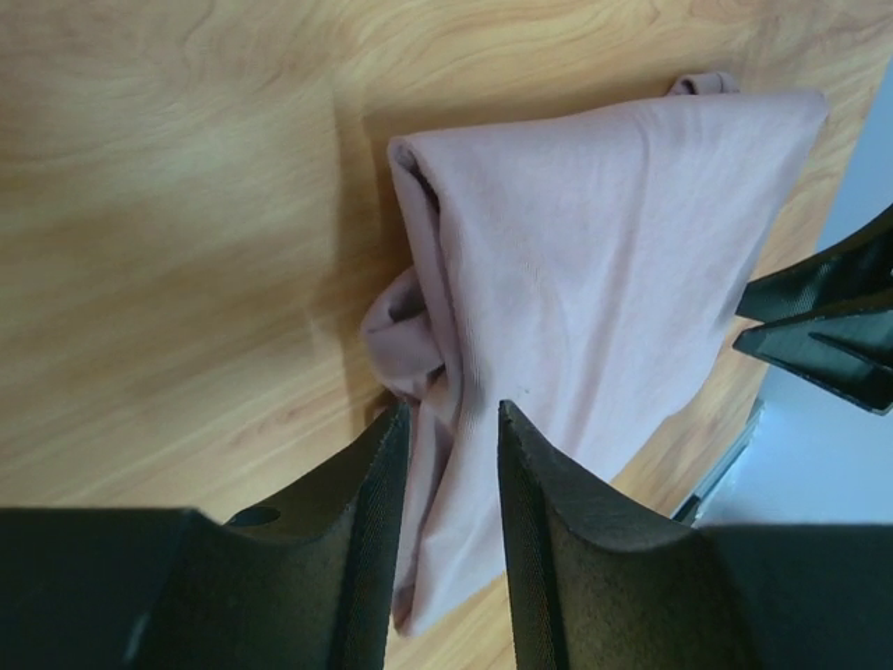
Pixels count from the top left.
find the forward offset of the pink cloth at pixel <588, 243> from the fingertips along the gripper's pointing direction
Around 0.069 m.

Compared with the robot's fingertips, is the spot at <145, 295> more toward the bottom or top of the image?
Top.

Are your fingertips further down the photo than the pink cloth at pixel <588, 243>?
Yes.

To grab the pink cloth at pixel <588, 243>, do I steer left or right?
Right.

